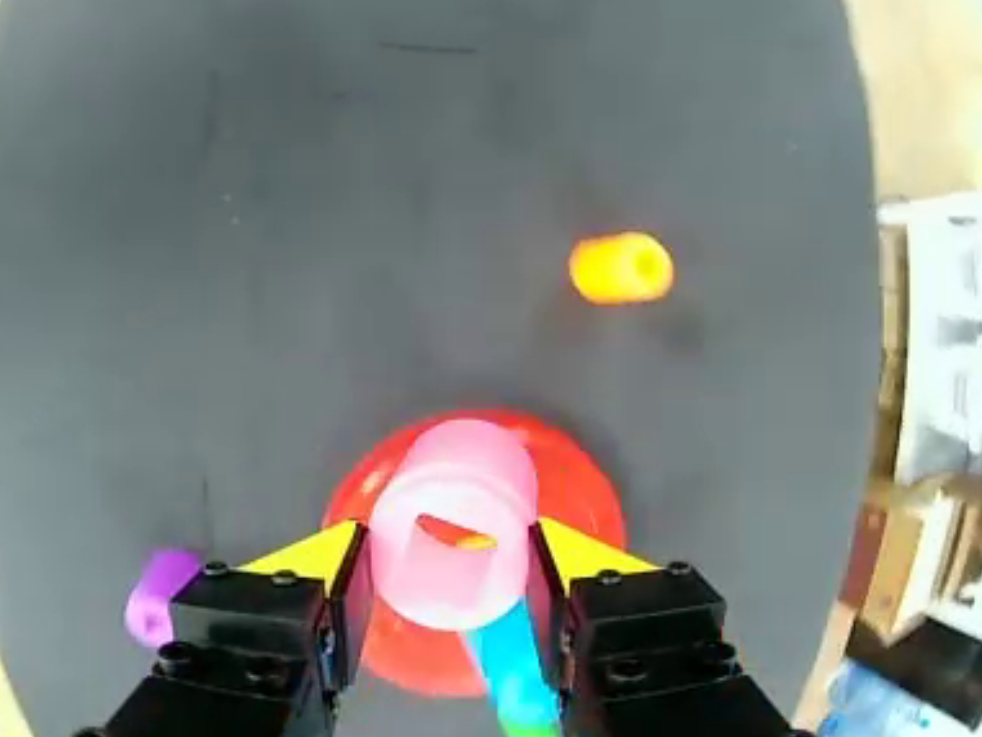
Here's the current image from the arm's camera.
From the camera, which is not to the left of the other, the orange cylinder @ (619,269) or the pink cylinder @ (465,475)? the orange cylinder
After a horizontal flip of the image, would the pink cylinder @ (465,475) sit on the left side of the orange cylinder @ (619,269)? no
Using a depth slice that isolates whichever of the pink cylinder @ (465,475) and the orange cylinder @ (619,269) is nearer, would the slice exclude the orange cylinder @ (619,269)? yes
